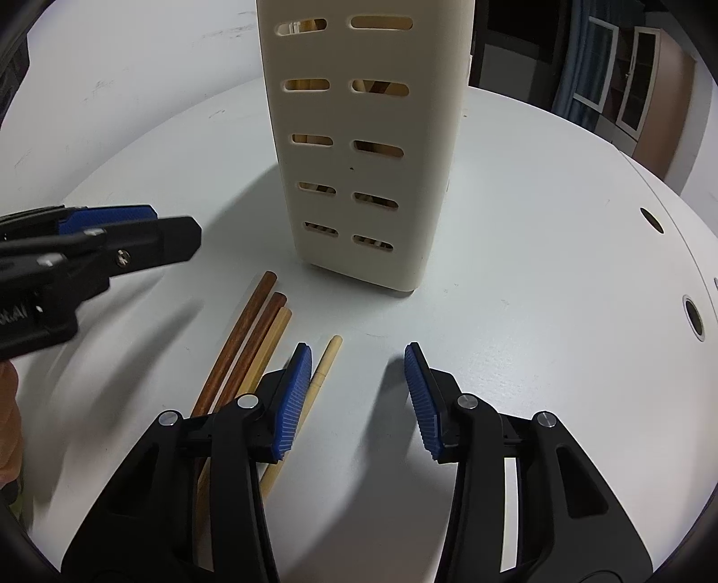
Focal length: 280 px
3D distance between pixel (x=283, y=332) and the cream slotted utensil holder near (x=359, y=157): 99 mm
closer to viewer pixel (x=140, y=382) vs the cream slotted utensil holder near (x=359, y=157): the cream slotted utensil holder near (x=359, y=157)
pixel (x=440, y=224) to pixel (x=520, y=345) straight line: 109 mm
viewer distance to pixel (x=356, y=137): 90 mm
pixel (x=404, y=389) z-depth: 131 mm
pixel (x=404, y=389) ↔ pixel (x=356, y=137) distance: 115 mm
sensor-to-pixel (x=440, y=224) distance: 206 mm
pixel (x=520, y=345) depth (from camera): 144 mm
